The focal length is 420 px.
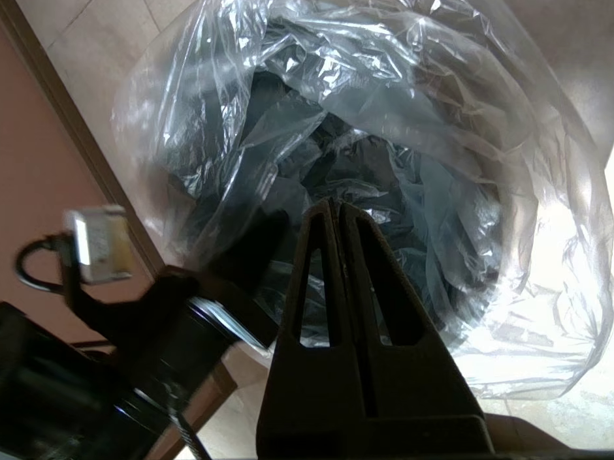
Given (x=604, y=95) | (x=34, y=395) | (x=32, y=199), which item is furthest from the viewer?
(x=32, y=199)

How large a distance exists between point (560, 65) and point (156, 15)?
20.04 inches

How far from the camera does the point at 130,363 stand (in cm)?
24.5

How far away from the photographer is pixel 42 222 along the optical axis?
29.28 inches

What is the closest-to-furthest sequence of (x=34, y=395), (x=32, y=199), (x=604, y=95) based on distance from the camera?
(x=34, y=395)
(x=604, y=95)
(x=32, y=199)

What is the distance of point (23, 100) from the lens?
0.75 metres

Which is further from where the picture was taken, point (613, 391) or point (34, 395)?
point (613, 391)

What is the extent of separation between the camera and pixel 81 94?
756 mm

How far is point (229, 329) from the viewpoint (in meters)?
0.26

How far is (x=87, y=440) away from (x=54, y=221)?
25.76 inches

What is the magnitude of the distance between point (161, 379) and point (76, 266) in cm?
8.1

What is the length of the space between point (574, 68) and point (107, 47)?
2.122 ft

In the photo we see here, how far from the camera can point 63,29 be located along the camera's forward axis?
2.298ft

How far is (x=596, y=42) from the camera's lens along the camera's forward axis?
0.34 m

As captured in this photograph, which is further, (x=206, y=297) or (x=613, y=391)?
(x=613, y=391)

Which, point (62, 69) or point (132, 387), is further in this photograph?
point (62, 69)

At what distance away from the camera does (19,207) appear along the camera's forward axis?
2.362 feet

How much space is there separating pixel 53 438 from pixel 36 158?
690 millimetres

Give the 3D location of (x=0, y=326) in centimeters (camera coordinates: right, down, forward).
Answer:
(-15.5, 4.9, 21.0)

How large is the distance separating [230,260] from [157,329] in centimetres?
6.5

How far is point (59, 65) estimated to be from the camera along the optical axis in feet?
2.47

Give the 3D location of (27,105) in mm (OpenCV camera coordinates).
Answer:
(-506, -225, 755)

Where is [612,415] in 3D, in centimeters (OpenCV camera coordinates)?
(35.8, 21.8, 48.9)
